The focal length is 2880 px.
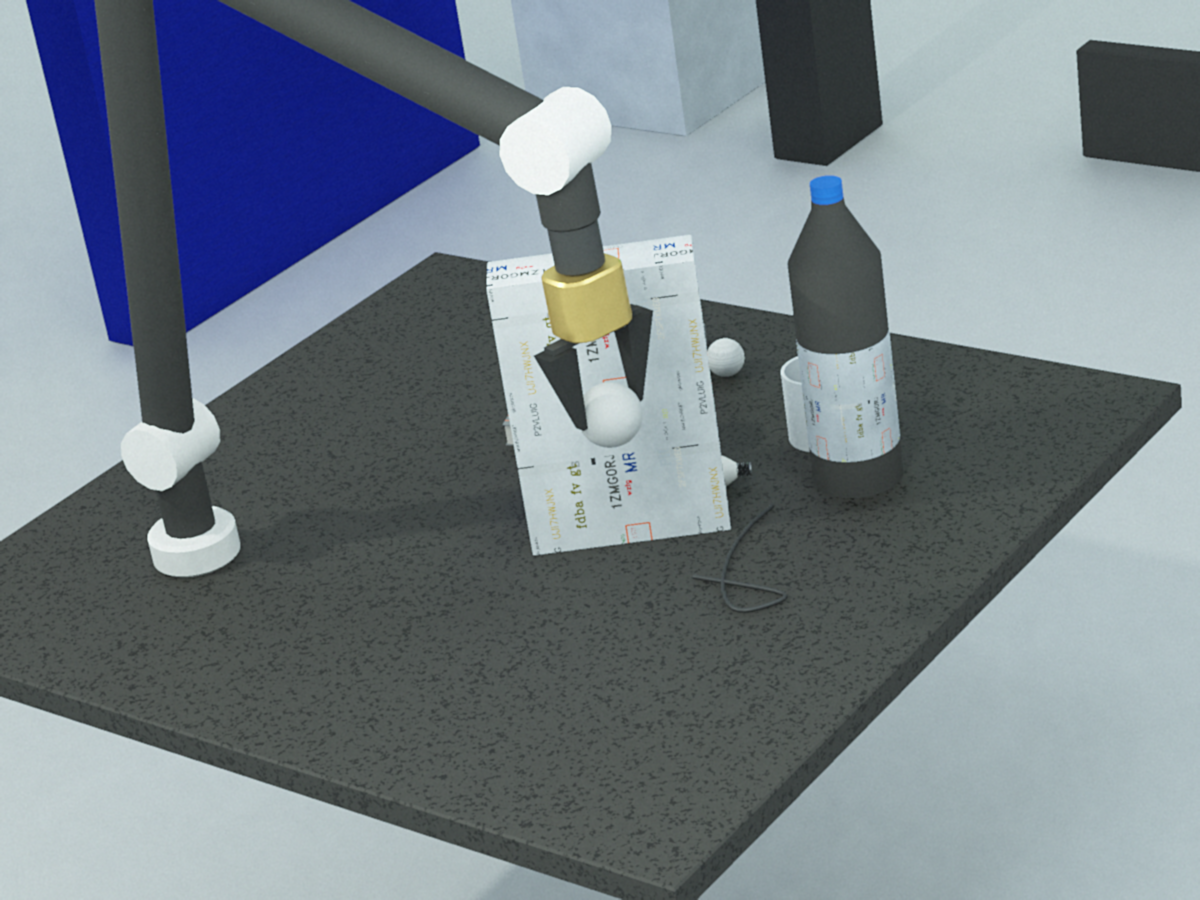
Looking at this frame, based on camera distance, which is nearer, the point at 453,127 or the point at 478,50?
the point at 453,127

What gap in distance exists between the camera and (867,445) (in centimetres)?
273.5

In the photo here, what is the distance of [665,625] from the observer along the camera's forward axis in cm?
260.6

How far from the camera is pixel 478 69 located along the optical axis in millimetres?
2386

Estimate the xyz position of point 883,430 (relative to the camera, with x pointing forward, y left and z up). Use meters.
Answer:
(2.737, -0.269, 0.019)

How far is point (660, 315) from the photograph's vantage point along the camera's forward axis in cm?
263.2

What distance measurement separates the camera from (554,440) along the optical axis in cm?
269.1

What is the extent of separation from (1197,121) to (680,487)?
2339mm

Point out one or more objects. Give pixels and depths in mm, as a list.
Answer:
- box (676,407): 2677 mm

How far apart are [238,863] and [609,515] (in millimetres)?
964

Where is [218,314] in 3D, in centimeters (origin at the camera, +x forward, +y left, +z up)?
(488.4, 64.7, 23.0)

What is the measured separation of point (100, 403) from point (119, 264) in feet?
0.808

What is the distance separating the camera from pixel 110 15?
2.517 meters

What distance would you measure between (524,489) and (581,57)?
2.740 m

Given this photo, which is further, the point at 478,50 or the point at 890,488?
the point at 478,50

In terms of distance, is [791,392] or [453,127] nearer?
[791,392]

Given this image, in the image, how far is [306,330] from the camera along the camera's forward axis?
4778mm

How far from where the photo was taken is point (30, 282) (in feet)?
16.791
